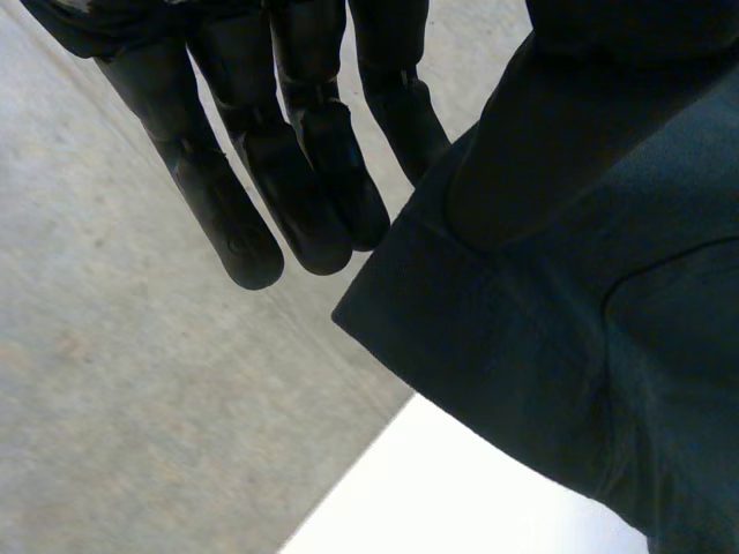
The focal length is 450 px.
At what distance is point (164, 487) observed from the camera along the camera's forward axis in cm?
60.8

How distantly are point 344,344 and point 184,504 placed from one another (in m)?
0.316

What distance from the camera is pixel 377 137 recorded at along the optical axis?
2.609 feet

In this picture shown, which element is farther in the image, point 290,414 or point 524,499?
point 290,414

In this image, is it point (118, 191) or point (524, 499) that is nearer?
point (524, 499)

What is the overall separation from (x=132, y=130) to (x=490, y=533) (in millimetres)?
682

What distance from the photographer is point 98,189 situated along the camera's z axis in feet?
2.066

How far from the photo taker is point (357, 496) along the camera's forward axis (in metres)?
0.608

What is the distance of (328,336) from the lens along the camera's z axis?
71.7 centimetres

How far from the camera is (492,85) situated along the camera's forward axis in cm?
90.3

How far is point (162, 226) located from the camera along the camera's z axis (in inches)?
25.71

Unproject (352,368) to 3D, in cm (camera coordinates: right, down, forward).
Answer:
(-2.8, 14.0, 72.3)

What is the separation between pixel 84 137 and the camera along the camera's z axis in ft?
2.076

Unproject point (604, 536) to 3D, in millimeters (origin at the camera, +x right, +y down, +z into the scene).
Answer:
(163, 178, 313)

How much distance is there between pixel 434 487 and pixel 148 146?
605 mm

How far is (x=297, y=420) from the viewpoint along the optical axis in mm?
681

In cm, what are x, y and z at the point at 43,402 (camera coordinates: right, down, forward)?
(-41.8, 15.5, 57.4)

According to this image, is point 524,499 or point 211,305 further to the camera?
point 211,305

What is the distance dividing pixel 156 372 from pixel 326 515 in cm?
30.9

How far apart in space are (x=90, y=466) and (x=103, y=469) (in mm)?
15

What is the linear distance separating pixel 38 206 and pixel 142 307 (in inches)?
7.44
